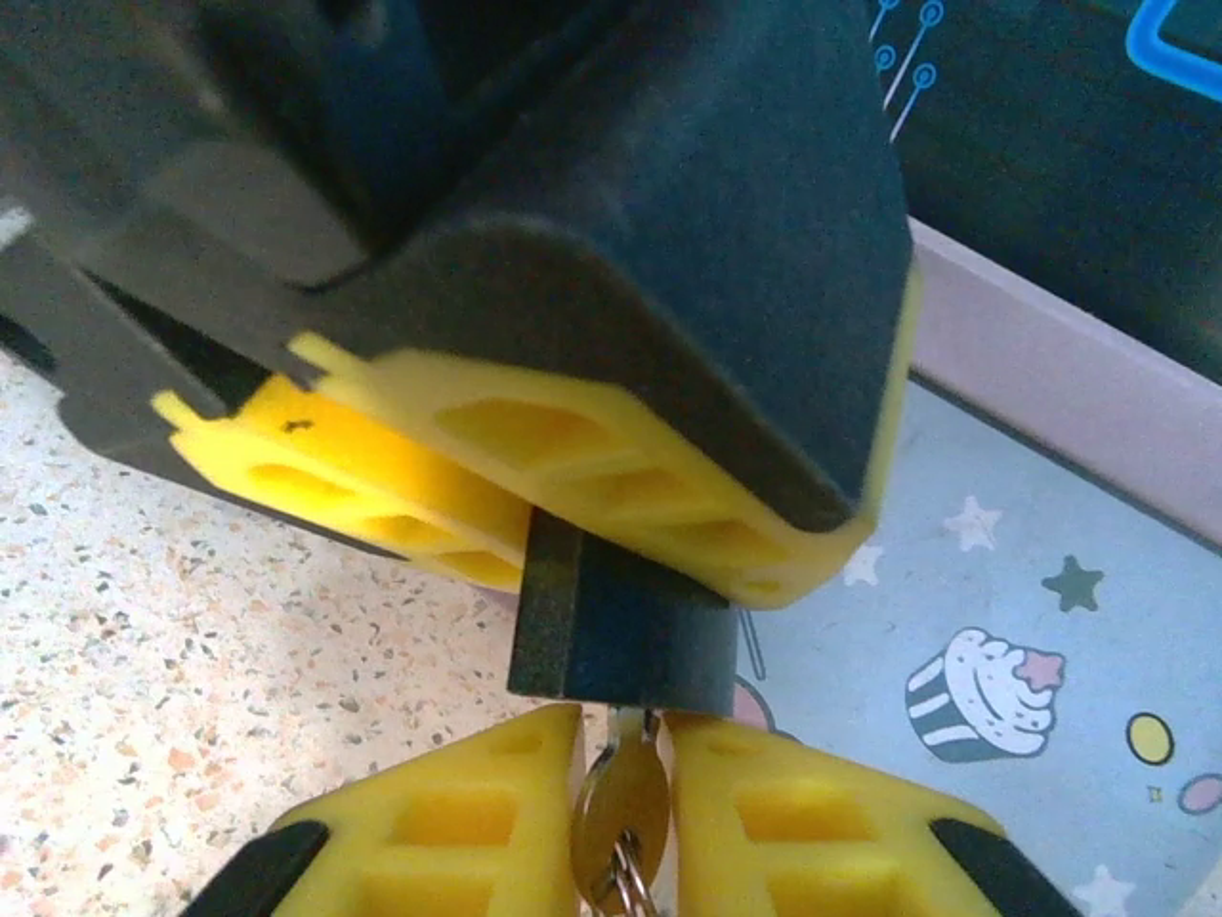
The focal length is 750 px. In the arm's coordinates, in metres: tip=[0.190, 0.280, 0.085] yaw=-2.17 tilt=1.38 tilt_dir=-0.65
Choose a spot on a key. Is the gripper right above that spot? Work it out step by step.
Key: pixel (621, 816)
Where the gripper would land: (624, 744)
Gap right in the image ≈ -0.002 m
Gap up in the image ≈ -0.013 m
Image right, in the arm's axes = (cos(yaw), sin(yaw)) = (cos(-2.17), sin(-2.17)) = (-0.564, -0.826)
Image up, in the arm's axes = (-sin(yaw), cos(yaw)) = (0.826, -0.564)
Move = gap right · image right + gap up · image up = -0.002 · (-0.564, -0.826) + (-0.013) · (0.826, -0.564) = (-0.010, 0.009) m
Target = tip + move = (0.190, 0.280) + (-0.010, 0.009) = (0.180, 0.289) m
Distance to move = √((-0.010)² + 0.009²) = 0.013 m
Lined up (within 0.02 m)? 0.013 < 0.02, so yes
